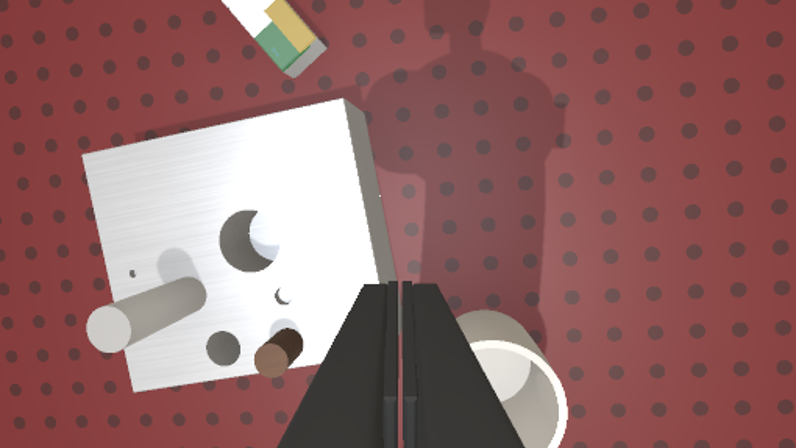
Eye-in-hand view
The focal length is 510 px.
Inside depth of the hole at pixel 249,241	4.0 cm
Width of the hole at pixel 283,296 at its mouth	1.0 cm
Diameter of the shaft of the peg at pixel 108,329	2.0 cm
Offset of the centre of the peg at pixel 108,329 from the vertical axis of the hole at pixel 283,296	5.3 cm
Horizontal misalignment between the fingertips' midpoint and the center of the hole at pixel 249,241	9.7 cm
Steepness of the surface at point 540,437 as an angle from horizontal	88 deg
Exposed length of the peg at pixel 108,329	6.4 cm
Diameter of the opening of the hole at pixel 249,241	3.4 cm
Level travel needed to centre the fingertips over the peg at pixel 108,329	13.6 cm
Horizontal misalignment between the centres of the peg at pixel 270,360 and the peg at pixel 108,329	6.0 cm
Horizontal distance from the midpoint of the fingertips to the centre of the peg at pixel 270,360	9.7 cm
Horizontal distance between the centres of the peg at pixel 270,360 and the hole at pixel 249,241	5.8 cm
